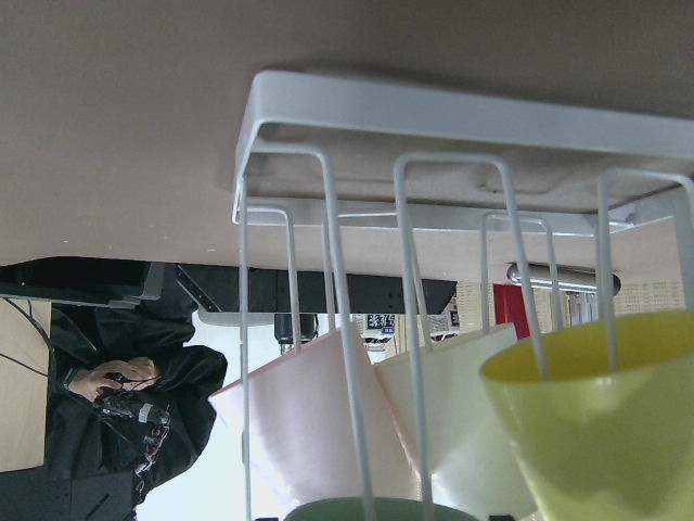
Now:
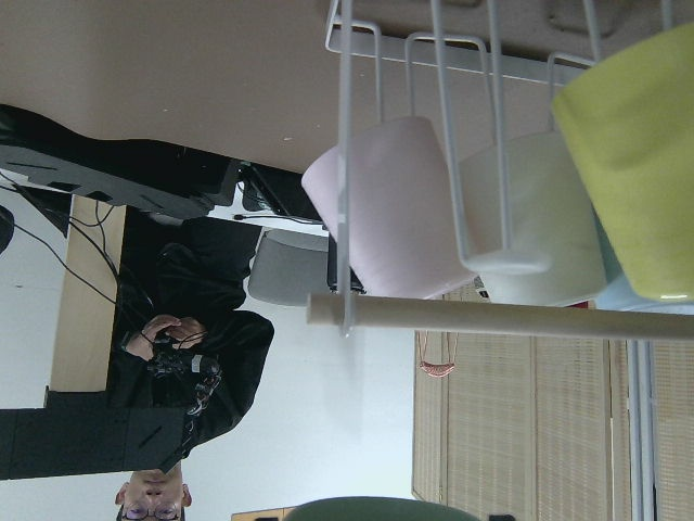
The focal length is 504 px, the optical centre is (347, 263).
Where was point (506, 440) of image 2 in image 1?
hidden
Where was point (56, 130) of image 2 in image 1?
out of view
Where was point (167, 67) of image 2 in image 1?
[55, 220]
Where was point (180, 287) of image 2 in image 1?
[123, 330]
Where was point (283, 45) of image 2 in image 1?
[186, 205]
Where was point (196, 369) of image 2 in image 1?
[144, 420]
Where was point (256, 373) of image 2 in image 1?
[212, 409]
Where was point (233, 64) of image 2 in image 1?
[132, 216]
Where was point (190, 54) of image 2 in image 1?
[79, 212]
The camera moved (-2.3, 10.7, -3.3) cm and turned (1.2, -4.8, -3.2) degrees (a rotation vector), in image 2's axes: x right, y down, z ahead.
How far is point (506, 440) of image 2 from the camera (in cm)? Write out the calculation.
Same point in image 1: hidden, so can't triangulate
Estimated depth ≈ 169.6 cm
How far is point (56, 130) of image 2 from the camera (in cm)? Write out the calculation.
Same point in image 1: out of view, so can't triangulate
Estimated depth ≈ 45.7 cm
